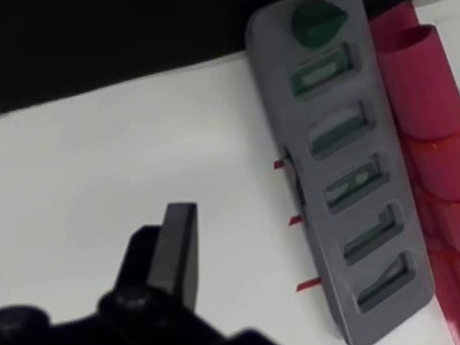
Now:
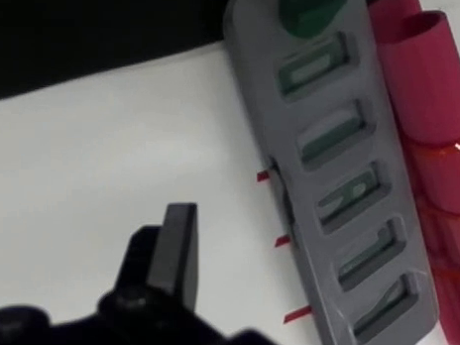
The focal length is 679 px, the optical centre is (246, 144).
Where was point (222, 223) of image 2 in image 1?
[243, 205]
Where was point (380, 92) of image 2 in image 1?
[379, 94]
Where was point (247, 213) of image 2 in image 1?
[264, 196]
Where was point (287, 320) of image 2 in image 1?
[299, 289]
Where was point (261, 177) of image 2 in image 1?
[277, 166]
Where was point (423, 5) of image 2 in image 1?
[420, 19]
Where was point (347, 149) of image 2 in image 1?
[351, 142]
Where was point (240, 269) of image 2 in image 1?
[259, 243]
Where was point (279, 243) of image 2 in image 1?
[292, 222]
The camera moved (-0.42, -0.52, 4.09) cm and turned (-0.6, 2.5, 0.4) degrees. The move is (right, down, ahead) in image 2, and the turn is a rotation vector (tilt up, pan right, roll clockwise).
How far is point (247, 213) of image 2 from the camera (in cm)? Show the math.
Same point in image 1: (264, 196)
Lens distortion: small
Corrected for the turn = (264, 196) rotated by (0.6, -2.5, -0.4) degrees = (235, 189)
Parallax in y = 189 - 213 = -24 px
Pixels from centre = 189 - 144 = 45 px
Depth = (focal length · move down - pixels from centre · move ahead) / parallax = (679 · (-0.52) - 45 · 4.09) / (-24) = (-353.08 - 184.05) / (-24) = -537.13 / (-24) = 22.4 cm
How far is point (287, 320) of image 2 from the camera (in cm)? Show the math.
Same point in image 1: (299, 289)
Lens distortion: small
Corrected for the turn = (299, 289) rotated by (0.6, -2.5, -0.4) degrees = (270, 281)
Parallax in y = 281 - 320 = -39 px
Pixels from centre = 281 - 144 = 137 px
Depth = (focal length · move down - pixels from centre · move ahead) / parallax = (679 · (-0.52) - 137 · 4.09) / (-39) = (-353.08 - 560.33) / (-39) = -913.41 / (-39) = 23.4 cm
